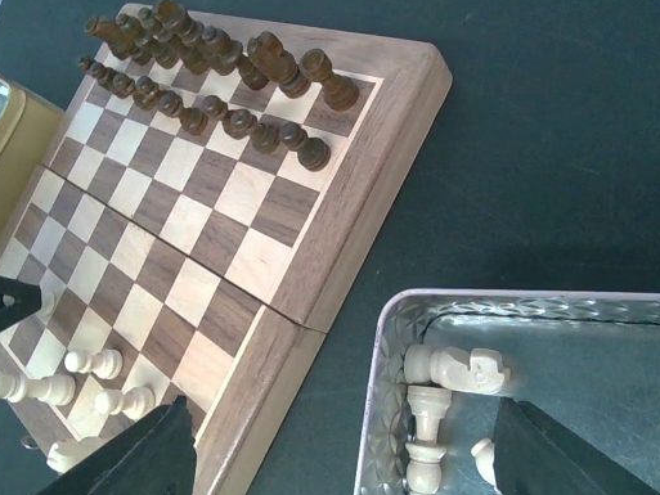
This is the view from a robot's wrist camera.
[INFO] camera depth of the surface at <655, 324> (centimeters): 17
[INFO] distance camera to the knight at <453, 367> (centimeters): 19
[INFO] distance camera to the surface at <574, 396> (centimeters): 18
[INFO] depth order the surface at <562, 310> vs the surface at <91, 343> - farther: surface at <91, 343>
